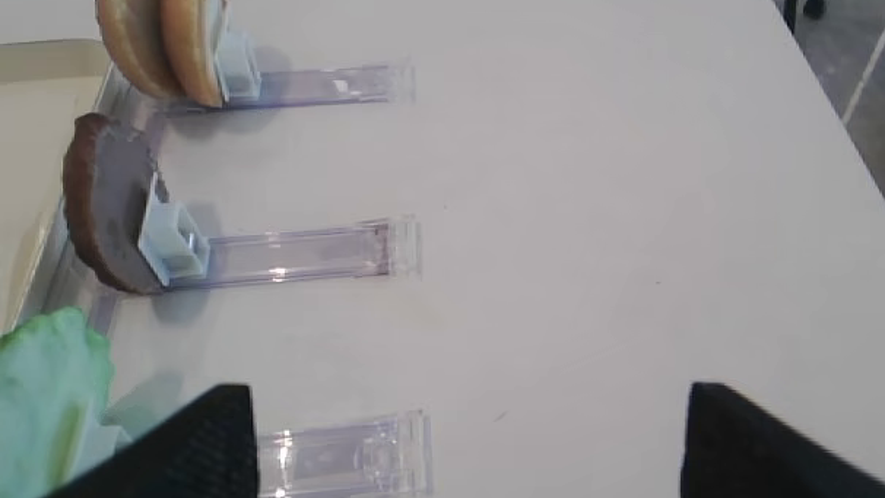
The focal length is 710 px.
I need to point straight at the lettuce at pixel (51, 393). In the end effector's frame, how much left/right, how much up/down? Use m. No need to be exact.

left: 0.16 meters / down: 0.08 meters

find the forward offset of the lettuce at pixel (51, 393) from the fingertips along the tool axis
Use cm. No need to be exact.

about 14 centimeters

